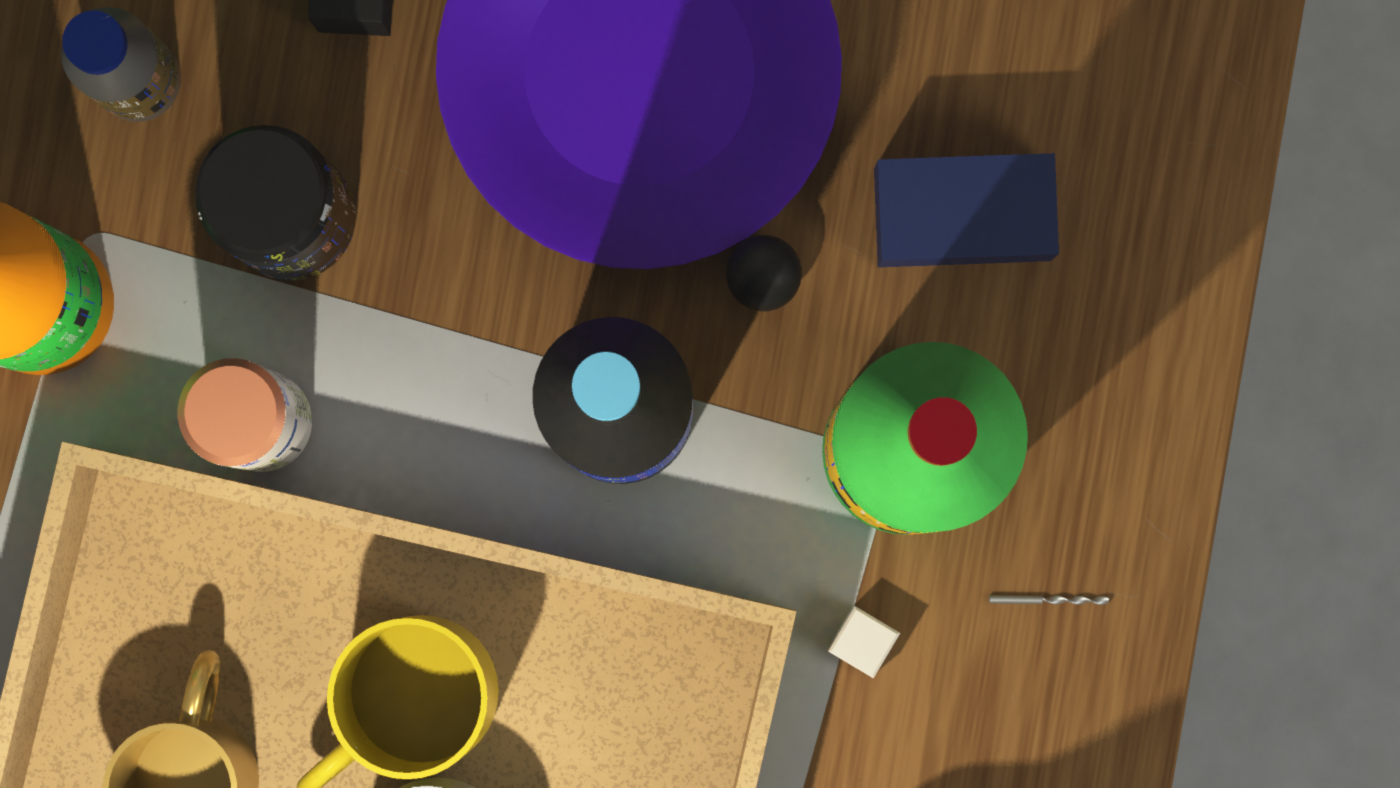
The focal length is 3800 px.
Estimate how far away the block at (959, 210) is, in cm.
194.2
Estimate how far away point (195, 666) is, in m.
1.912
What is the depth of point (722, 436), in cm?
199.2
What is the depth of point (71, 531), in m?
1.949
